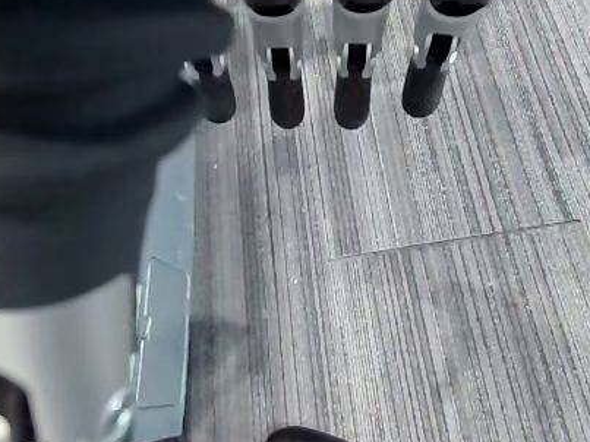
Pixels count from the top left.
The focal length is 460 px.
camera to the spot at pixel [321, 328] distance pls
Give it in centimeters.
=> About 52.3 cm.
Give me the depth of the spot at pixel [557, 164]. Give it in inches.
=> Around 20.5 in.
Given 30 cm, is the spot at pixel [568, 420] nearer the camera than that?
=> No
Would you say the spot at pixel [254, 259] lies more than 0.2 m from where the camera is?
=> Yes
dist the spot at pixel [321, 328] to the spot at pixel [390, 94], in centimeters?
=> It comes to 32.1 cm.
